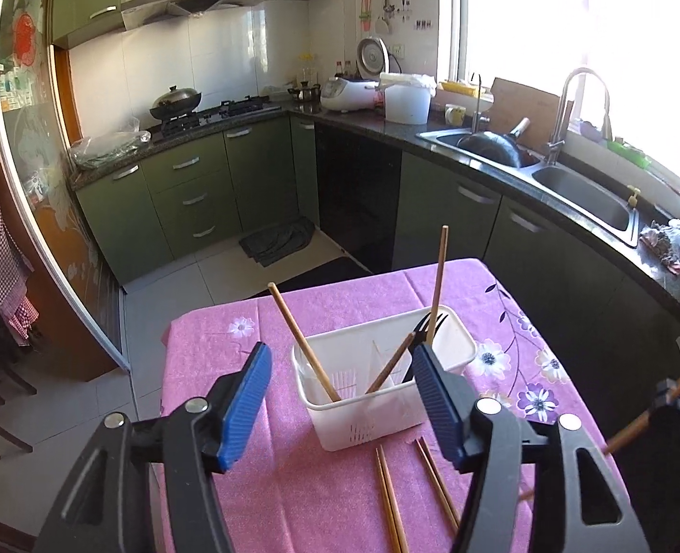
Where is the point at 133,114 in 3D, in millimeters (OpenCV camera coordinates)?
(-1323, -1032, 1319)

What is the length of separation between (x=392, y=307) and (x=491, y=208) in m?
0.506

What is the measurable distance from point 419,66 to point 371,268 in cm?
114.2

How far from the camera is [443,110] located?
3.949 feet

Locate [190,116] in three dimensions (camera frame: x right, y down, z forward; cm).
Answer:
(-88.4, -94.3, 139.1)

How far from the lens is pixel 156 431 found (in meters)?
0.066

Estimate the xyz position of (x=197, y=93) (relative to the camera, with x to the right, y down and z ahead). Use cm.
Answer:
(-80.7, -103.3, 128.8)

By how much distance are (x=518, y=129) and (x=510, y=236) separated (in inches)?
20.26

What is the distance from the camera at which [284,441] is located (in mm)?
309

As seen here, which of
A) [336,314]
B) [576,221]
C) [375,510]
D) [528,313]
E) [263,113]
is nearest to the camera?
[375,510]

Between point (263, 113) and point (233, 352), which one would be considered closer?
point (233, 352)

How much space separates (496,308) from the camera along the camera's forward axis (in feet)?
1.491

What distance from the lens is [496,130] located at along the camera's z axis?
1005 mm

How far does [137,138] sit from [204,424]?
1.698 m

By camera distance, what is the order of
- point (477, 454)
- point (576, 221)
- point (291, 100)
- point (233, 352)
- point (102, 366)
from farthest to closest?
point (291, 100) > point (102, 366) > point (576, 221) > point (233, 352) > point (477, 454)

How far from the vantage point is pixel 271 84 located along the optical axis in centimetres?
176.8

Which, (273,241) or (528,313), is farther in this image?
(273,241)

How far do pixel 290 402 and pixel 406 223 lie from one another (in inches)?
35.31

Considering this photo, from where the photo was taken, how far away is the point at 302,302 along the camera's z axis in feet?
1.567

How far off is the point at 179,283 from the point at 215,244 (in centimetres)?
38.8

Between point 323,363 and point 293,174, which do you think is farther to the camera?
point 293,174

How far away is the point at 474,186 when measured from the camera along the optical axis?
2.503ft

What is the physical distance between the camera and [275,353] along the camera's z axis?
40.4 cm
